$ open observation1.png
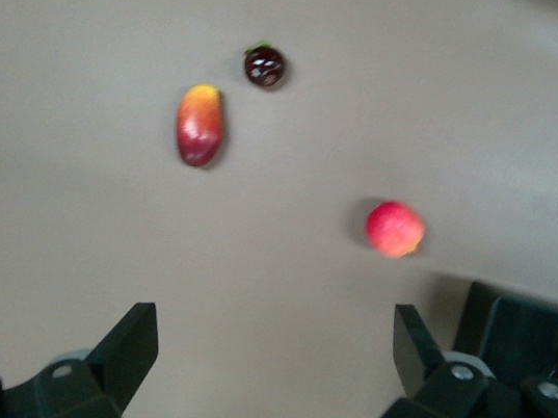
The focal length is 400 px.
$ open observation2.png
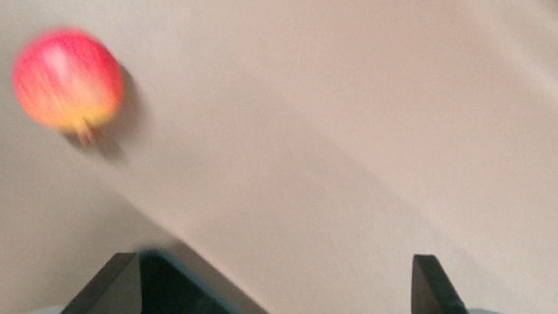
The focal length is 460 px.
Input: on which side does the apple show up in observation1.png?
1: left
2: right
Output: 2: right
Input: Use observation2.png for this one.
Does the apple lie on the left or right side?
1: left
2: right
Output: 1: left
